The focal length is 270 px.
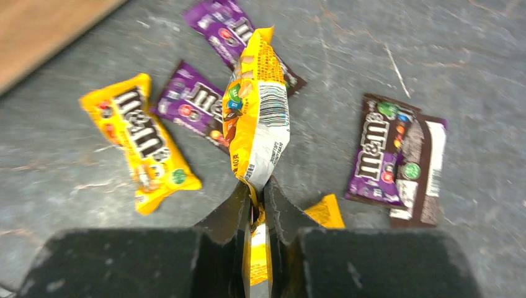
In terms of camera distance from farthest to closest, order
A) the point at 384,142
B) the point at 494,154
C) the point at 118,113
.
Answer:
the point at 494,154
the point at 384,142
the point at 118,113

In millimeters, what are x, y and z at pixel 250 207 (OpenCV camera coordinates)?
(-4, 21, 95)

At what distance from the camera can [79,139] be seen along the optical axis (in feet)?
0.872

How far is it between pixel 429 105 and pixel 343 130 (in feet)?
0.379

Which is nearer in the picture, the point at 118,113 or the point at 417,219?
the point at 118,113

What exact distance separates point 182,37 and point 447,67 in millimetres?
315

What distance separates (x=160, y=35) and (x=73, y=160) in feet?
0.512

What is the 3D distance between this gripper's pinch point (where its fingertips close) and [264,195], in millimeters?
37

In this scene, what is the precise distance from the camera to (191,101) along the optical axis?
0.264 meters

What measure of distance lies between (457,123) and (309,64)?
7.70 inches

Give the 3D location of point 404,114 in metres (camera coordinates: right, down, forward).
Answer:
(0.153, -0.038, 0.285)

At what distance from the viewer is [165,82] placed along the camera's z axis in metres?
0.280

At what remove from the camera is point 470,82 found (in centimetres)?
32.9

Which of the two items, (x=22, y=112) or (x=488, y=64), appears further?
(x=488, y=64)

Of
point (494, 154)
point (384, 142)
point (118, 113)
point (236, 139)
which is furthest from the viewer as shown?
point (494, 154)

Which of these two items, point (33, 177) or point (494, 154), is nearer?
point (33, 177)

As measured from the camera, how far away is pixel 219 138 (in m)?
0.265

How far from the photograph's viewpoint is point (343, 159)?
0.986 ft

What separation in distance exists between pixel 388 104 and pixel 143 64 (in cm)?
26.4

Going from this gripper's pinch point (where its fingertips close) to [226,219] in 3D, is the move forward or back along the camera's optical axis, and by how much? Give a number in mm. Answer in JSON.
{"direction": "back", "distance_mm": 65}

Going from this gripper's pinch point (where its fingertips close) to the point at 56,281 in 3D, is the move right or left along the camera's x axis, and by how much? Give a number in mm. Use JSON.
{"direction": "left", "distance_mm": 22}

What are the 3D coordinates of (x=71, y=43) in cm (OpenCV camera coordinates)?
(-19.3, -10.7, 26.9)

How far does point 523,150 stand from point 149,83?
0.449 metres

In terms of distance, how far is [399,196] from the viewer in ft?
0.913

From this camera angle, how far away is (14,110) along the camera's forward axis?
260 millimetres

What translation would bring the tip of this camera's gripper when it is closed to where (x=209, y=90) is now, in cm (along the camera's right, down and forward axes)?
(-5.1, -7.6, 11.8)

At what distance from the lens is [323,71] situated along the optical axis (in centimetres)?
30.3
